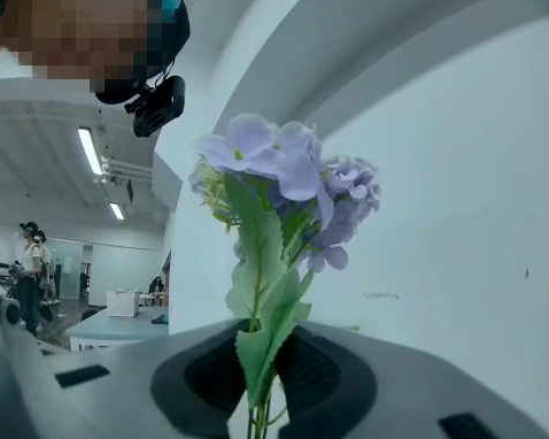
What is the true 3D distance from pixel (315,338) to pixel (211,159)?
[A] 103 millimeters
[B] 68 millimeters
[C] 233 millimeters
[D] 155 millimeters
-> [A] 103 millimeters
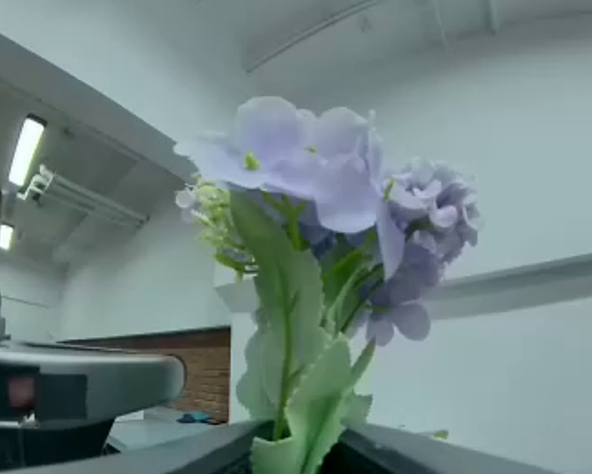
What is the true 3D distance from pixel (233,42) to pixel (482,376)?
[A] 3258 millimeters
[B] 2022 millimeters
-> [B] 2022 millimeters
